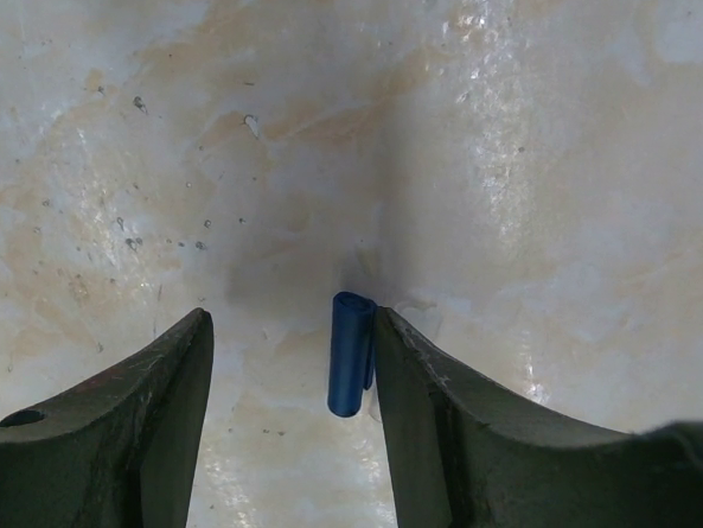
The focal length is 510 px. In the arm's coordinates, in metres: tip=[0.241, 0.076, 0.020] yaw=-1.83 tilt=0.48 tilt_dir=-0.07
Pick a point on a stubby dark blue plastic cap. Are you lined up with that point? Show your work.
Stubby dark blue plastic cap: at (353, 309)
Where the gripper would land: (297, 302)
Error right in the picture: about 0.017 m
Error up in the picture: about 0.003 m
Picture right, in the arm's axes = (cos(yaw), sin(yaw)) = (cos(-1.83), sin(-1.83)) = (-0.256, -0.967)
Picture up, in the arm's axes = (-sin(yaw), cos(yaw)) = (0.967, -0.256)
Move = error right * picture right + error up * picture up = 0.017 * (-0.256, -0.967) + 0.003 * (0.967, -0.256) = (-0.001, -0.017) m
Target = tip + move = (0.241, 0.076) + (-0.001, -0.017) = (0.240, 0.059) m
Distance to move = sqrt((-0.001)^2 + (-0.017)^2) = 0.017 m
Lined up (within 0.02 m)? 0.017 < 0.02, so yes
